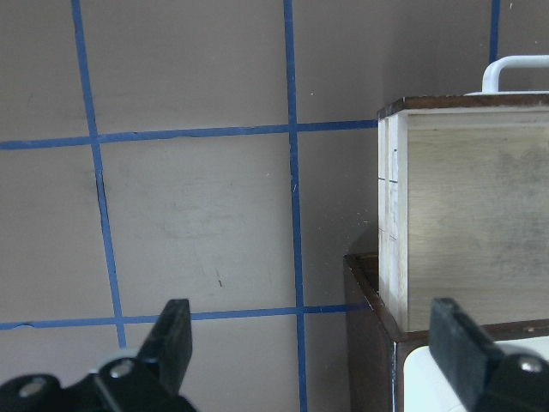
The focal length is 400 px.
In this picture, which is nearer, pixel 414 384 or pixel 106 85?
pixel 414 384

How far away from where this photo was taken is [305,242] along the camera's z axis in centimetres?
50.6

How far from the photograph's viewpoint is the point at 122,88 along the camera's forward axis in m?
0.466

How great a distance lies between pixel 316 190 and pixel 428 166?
0.154 m

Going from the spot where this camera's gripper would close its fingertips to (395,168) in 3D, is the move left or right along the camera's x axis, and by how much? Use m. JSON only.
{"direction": "right", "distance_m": 0.083}

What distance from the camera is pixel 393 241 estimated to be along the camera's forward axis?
35.1cm

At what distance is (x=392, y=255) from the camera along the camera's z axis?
355mm

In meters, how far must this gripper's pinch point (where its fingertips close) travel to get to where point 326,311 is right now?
0.382

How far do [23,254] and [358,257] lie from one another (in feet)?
1.372

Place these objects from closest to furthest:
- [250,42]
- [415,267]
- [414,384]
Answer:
[414,384]
[415,267]
[250,42]

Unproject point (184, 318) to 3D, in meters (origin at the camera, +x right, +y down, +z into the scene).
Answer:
(-0.032, 0.038, 0.134)

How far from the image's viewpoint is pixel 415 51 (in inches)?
18.35

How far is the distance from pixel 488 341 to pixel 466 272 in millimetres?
302

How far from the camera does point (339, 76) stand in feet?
1.540

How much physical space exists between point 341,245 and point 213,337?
20.8 cm

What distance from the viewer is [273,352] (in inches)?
21.00

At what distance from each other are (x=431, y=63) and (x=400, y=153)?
206mm

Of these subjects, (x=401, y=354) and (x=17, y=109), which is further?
(x=17, y=109)

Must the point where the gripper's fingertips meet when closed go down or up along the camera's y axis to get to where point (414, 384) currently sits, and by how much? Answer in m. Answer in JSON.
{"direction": "down", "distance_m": 0.098}

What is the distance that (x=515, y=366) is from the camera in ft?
0.325

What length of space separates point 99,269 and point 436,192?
409 mm

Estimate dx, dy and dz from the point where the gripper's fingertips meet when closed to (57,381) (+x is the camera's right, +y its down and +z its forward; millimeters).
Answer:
(-66, 5, -62)

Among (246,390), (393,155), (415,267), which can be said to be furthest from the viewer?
(246,390)

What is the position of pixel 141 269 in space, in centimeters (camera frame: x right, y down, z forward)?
(-17.8, 8.1, 50.8)

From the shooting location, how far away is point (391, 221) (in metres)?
0.349

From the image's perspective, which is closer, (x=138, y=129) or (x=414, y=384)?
(x=414, y=384)

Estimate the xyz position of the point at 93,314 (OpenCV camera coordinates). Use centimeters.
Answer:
(-24.3, 14.2, 51.8)
